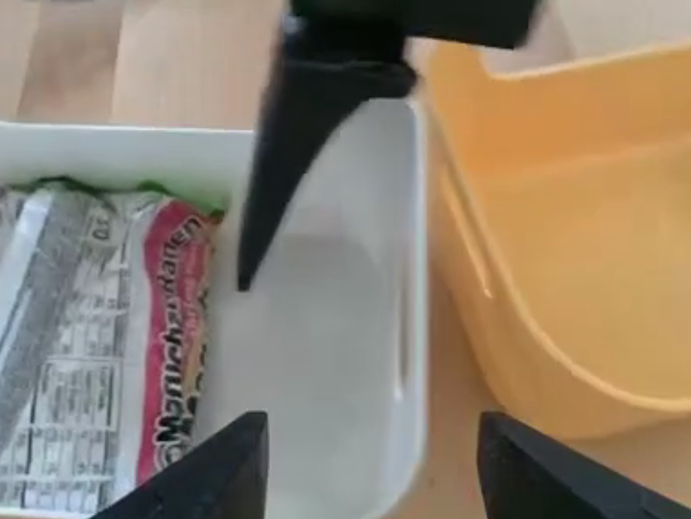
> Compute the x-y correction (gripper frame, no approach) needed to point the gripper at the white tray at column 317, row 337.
1.0 cm to the left, 2.5 cm down
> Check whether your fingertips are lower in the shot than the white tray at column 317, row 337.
yes
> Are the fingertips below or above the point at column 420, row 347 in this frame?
below
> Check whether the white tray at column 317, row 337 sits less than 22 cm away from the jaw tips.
yes
